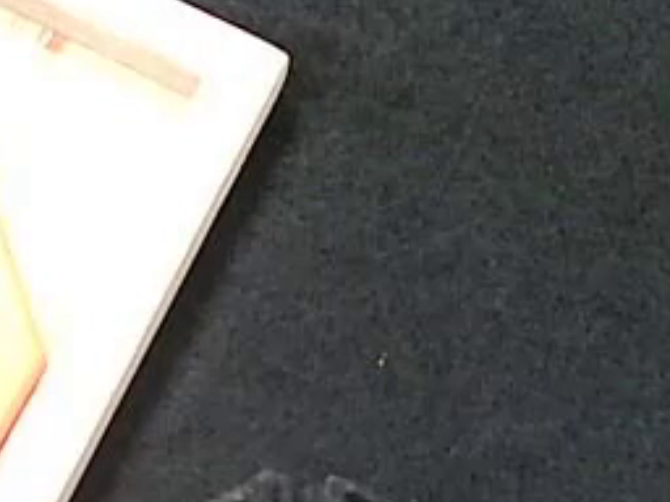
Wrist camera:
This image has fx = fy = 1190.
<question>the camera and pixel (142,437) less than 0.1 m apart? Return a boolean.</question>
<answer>false</answer>
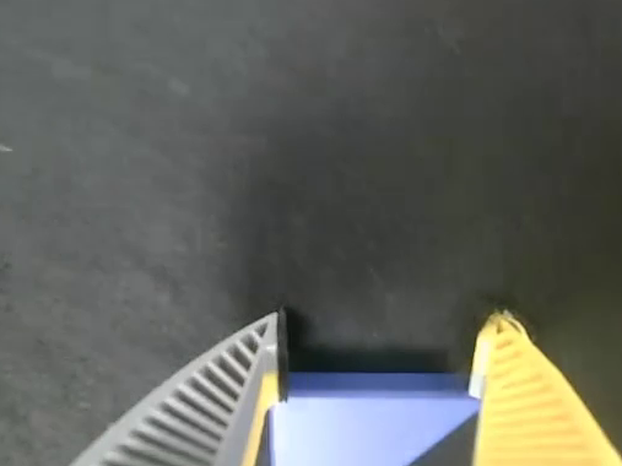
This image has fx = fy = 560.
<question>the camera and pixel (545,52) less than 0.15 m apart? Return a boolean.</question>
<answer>true</answer>
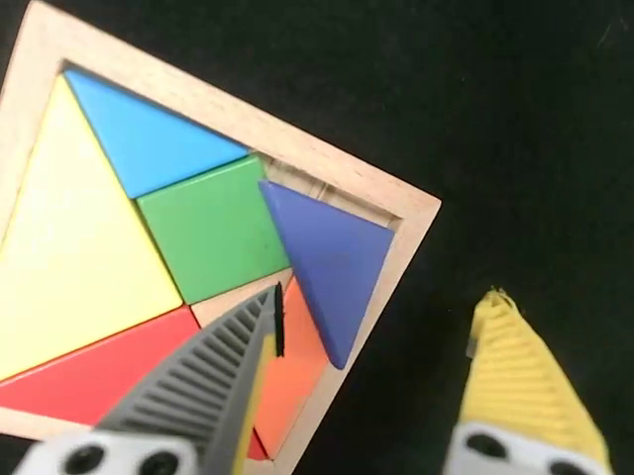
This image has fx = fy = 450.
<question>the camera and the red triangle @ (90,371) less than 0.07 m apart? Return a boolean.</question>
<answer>false</answer>
